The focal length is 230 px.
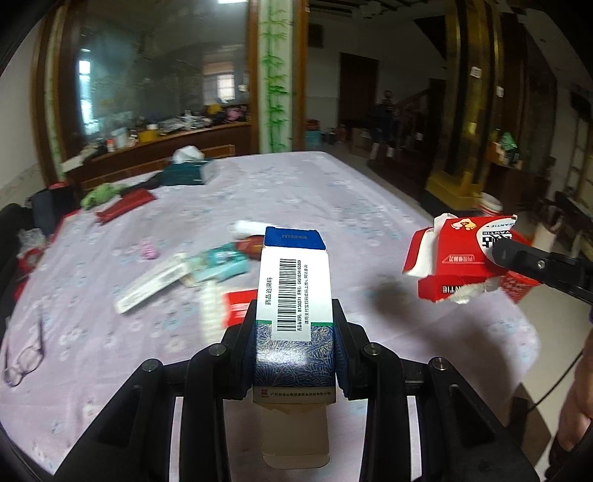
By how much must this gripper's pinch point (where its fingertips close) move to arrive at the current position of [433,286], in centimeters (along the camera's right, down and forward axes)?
(10.0, -0.7, 1.1)

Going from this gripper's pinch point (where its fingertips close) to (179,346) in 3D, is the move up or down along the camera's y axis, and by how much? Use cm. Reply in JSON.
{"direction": "down", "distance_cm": 7.0}

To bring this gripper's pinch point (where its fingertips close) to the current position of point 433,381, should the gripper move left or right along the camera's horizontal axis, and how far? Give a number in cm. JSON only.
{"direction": "right", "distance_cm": 4.6}

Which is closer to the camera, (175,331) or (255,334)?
(255,334)

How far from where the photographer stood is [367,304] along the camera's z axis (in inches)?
9.97

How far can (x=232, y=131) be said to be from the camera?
40.75 inches

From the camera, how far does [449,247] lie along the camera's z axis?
141 mm

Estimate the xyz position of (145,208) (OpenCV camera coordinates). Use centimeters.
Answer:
(-35.8, -9.1, 45.7)

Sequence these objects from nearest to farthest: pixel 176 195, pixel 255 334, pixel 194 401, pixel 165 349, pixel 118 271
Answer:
pixel 194 401 → pixel 255 334 → pixel 165 349 → pixel 118 271 → pixel 176 195

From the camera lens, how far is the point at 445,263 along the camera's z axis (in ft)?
0.450

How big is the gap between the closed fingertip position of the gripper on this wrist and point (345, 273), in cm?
17.8

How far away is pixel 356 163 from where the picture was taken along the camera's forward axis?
10.691ft

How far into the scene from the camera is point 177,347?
0.659 ft

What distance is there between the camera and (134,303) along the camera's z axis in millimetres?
218

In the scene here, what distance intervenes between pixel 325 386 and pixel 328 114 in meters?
5.058

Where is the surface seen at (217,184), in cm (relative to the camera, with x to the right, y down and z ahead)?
(-20.3, -16.5, 55.9)

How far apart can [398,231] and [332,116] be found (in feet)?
15.654

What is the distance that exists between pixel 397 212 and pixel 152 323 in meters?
0.459

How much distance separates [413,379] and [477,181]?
2.377m

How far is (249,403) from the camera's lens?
0.160m

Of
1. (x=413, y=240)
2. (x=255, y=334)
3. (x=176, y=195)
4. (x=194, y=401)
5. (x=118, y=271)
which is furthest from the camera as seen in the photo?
(x=176, y=195)

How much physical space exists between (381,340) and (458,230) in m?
0.134

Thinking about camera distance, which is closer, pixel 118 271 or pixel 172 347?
pixel 172 347

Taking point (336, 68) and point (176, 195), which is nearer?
point (176, 195)

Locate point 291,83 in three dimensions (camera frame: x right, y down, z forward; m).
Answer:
(-0.022, -0.946, 1.075)

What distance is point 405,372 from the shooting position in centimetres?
6.7

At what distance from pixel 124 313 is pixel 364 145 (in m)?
3.854
